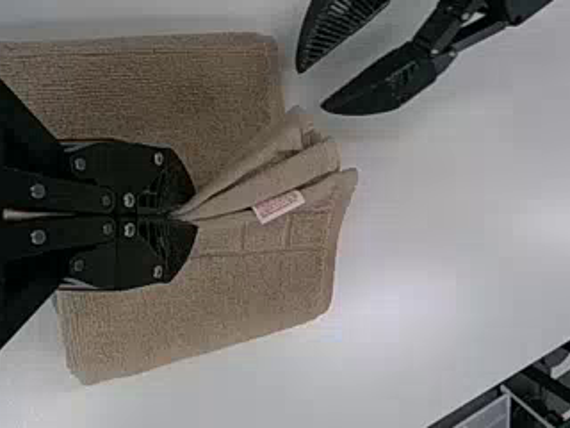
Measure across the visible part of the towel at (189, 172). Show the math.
Physical size ≈ 21.9 cm
Endpoints: (158, 38), (229, 344)
Size in pixels = sqrt((229 - 158)^2 + (344 - 38)^2) = 314 px
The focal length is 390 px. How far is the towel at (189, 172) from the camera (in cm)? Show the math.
Depth = focal length * physical size / size in pixels = 390 * 21.9 / 314 = 27.2 cm
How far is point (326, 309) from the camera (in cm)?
33.5
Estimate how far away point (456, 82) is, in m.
0.37
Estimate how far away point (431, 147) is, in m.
0.38
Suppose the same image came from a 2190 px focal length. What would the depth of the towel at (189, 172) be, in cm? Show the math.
Depth = focal length * physical size / size in pixels = 2190 * 21.9 / 314 = 152.7 cm
